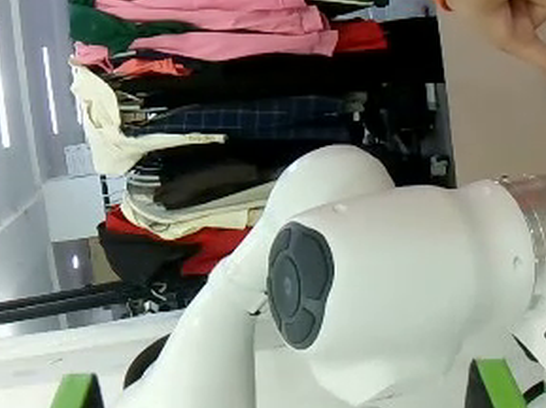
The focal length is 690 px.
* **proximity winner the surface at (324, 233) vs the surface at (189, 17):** The surface at (324, 233).
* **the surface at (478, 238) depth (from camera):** 35 cm.
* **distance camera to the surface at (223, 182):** 198 cm.
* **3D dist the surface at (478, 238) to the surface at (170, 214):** 167 cm.
